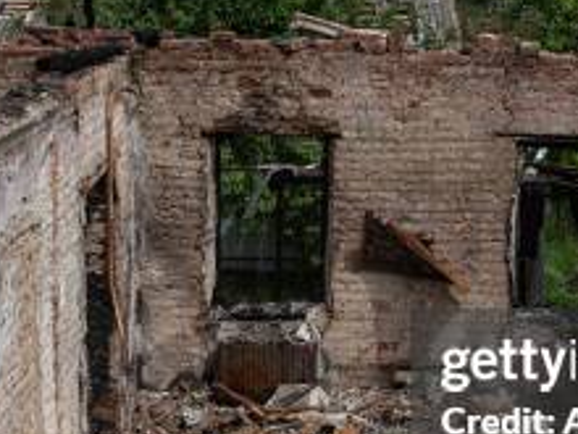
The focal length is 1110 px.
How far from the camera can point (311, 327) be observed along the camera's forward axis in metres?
10.8

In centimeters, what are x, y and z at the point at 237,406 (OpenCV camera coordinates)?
(-49, 180, 1058)

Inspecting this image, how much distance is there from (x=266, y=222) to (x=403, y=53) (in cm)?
397

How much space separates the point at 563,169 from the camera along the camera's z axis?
12652 mm

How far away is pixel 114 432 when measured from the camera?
9813 millimetres

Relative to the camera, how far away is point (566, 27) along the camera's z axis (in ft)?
47.4

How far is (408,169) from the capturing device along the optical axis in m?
10.5

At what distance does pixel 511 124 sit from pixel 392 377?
2.72m

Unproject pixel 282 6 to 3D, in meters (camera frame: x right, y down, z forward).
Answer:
(-0.08, -2.57, 13.54)

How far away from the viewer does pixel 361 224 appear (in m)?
10.7

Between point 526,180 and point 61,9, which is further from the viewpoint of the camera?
point 61,9

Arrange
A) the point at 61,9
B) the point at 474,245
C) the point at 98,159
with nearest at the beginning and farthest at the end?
the point at 98,159, the point at 474,245, the point at 61,9

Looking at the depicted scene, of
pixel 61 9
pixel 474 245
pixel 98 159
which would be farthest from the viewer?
pixel 61 9

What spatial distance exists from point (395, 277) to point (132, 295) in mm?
2536

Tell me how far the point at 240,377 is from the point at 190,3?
16.7ft

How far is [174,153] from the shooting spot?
1047 cm

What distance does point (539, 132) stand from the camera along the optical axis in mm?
10335

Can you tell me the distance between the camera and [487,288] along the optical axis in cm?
1078

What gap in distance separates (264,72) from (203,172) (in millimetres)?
1106

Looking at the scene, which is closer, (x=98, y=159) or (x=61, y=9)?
(x=98, y=159)

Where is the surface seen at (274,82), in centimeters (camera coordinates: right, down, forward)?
(-14, -125, 1033)

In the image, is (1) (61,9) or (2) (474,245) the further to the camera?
(1) (61,9)

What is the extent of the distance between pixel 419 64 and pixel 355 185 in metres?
1.28
